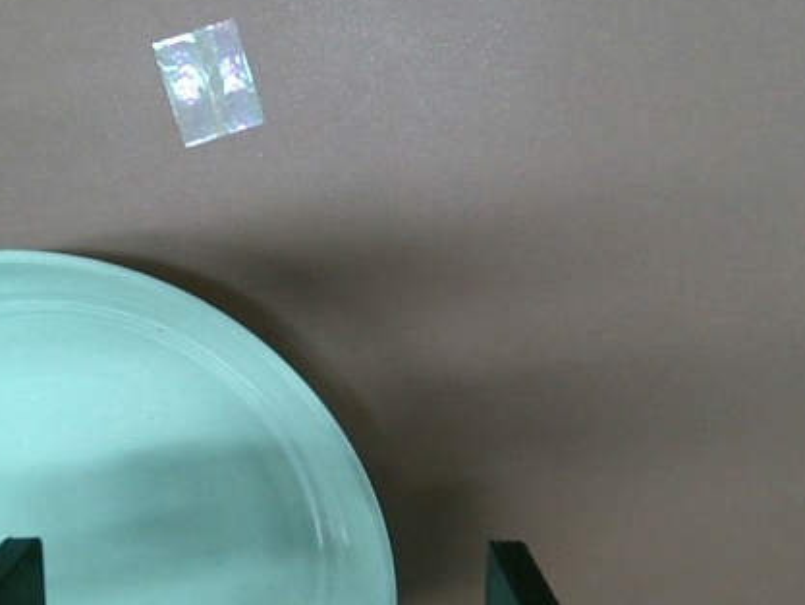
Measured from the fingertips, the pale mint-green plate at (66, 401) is 85 mm away.
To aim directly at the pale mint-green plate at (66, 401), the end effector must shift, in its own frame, up.
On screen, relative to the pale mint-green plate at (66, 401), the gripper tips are lower.
